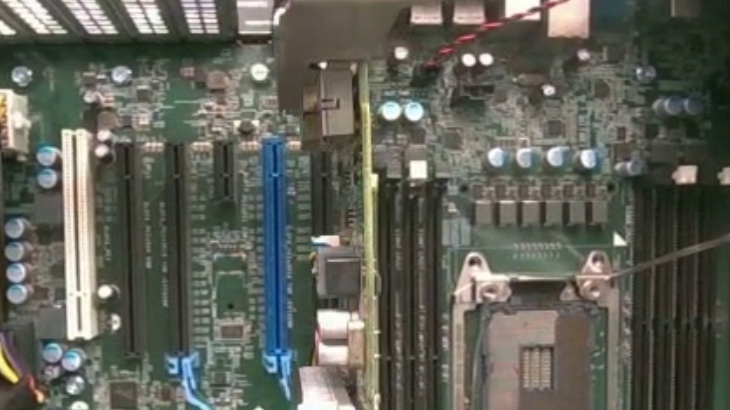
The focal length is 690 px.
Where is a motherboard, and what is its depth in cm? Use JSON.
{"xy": [185, 246], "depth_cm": 28.9}
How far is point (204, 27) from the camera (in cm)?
27.1
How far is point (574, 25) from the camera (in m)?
0.270
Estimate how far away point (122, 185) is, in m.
0.288
